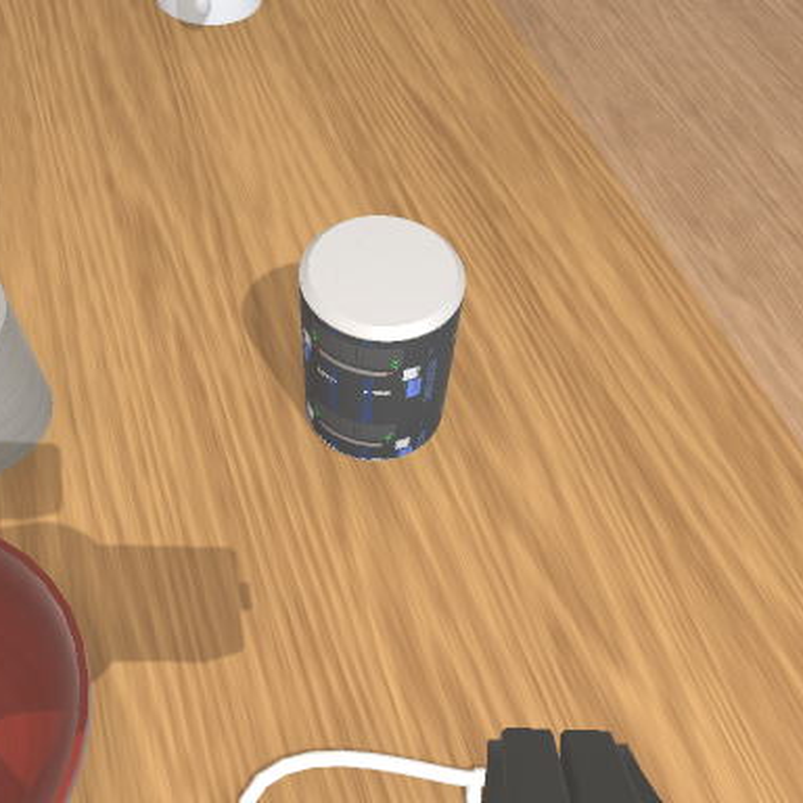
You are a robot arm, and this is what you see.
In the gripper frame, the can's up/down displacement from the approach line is 81 millimeters up.
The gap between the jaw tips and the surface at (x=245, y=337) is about 405 millimeters.
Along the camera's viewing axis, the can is 368 millimeters out.
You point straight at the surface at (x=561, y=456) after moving 36 millimeters right and 23 millimeters up.
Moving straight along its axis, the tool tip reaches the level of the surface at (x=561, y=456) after 352 millimeters.
